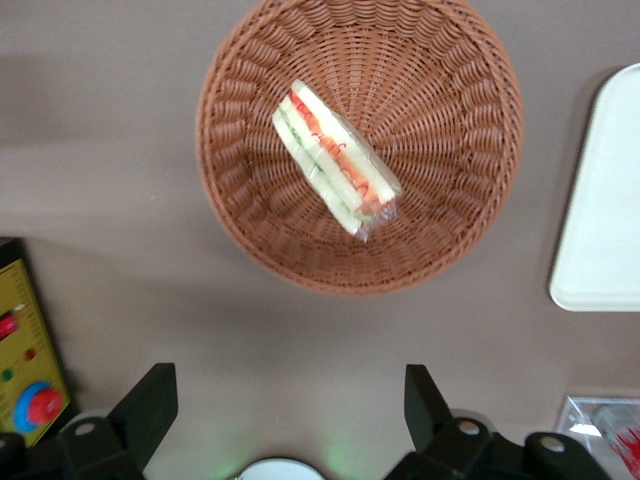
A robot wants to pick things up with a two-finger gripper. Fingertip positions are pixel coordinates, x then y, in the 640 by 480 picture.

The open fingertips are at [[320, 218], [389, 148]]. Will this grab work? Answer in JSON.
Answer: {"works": true}

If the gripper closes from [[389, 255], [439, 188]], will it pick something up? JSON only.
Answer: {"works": false, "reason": "misses"}

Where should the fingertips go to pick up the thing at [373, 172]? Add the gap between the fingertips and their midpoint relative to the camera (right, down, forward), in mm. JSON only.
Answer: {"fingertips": [[329, 218], [376, 147]], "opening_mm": 70, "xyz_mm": [24, -49, 315]}

